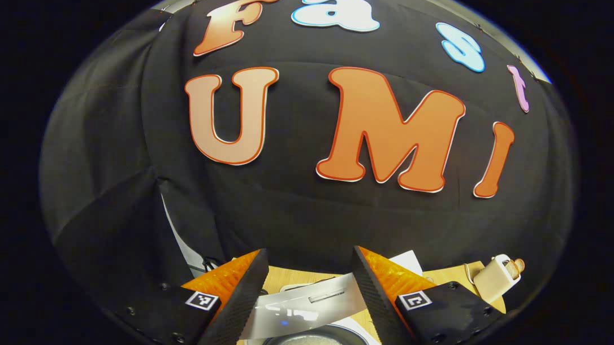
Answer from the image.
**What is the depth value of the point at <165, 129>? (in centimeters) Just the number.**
51.1

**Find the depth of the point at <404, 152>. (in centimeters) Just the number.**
40.4

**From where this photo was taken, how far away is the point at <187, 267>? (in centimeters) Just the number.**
71.1

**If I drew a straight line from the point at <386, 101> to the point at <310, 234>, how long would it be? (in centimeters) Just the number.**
47.8

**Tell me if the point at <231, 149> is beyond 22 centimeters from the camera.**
Yes.

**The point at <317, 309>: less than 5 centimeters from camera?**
No.

